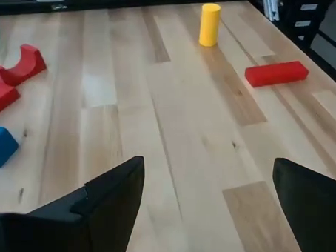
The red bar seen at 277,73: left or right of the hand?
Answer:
Right
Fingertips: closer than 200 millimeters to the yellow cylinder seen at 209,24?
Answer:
No
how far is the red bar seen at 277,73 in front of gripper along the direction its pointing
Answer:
Around 255 millimeters
